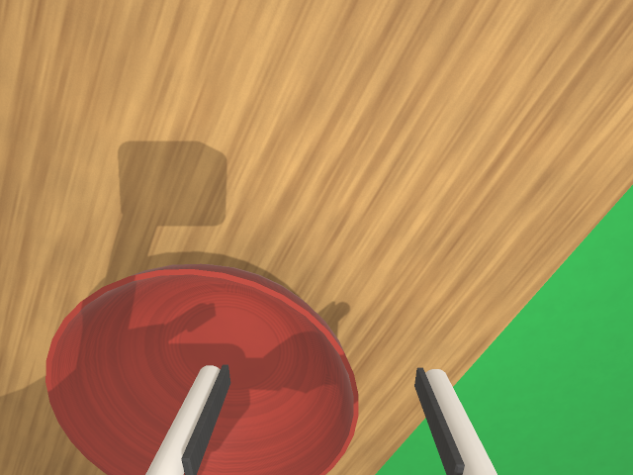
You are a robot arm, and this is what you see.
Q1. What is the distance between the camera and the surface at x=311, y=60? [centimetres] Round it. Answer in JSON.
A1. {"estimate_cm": 16}

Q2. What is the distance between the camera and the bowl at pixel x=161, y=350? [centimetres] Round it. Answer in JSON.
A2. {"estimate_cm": 21}

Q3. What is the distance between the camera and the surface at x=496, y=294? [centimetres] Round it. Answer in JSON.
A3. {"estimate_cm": 20}

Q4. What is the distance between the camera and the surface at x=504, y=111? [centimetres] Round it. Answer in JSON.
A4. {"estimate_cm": 17}

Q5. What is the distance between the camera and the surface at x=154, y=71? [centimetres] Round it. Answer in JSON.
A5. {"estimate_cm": 16}

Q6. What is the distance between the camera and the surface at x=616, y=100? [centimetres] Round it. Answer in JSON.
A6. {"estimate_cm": 17}

